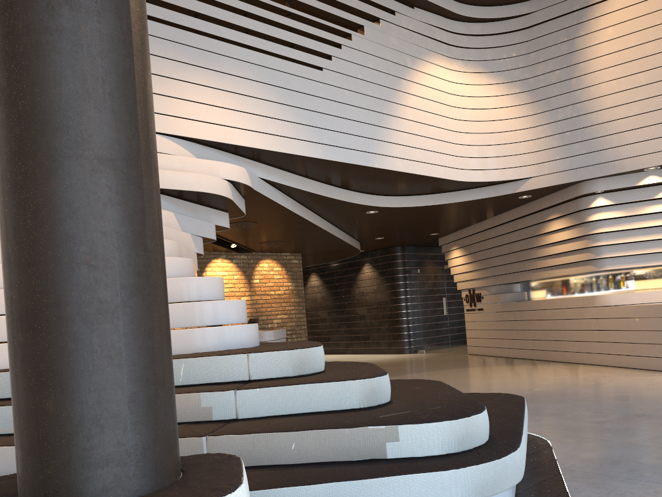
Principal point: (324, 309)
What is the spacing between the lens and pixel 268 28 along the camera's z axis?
241 inches

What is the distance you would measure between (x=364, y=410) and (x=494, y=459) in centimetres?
77

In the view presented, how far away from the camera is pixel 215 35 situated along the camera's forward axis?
5704 mm

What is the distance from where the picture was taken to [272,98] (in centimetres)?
609

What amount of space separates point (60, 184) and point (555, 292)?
33.1 feet

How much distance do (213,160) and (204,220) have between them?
62 cm

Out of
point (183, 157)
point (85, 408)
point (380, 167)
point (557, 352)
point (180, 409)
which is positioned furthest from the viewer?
point (557, 352)

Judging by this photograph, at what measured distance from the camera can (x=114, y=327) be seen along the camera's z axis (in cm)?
128

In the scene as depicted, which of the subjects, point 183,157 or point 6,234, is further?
point 183,157

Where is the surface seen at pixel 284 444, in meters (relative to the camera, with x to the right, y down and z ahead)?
(-0.19, 0.65, 2.75)

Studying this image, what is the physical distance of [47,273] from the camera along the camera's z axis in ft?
4.08

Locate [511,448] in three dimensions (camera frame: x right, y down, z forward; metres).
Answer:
(0.92, 0.68, 2.80)

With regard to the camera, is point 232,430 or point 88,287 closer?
point 88,287

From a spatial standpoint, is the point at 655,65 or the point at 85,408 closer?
the point at 85,408

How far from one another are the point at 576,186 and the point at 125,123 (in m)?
8.13

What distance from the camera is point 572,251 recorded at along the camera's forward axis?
9128 mm

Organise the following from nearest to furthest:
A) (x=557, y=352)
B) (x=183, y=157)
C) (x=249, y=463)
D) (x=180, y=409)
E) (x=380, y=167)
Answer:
(x=249, y=463) < (x=180, y=409) < (x=183, y=157) < (x=380, y=167) < (x=557, y=352)

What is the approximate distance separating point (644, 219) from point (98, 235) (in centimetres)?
852

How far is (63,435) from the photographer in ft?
4.07

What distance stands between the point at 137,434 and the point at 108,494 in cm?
14

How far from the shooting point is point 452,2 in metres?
8.03

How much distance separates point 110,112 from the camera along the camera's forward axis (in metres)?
1.30

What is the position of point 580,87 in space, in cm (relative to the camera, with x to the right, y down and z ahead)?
(356, -309, 791)
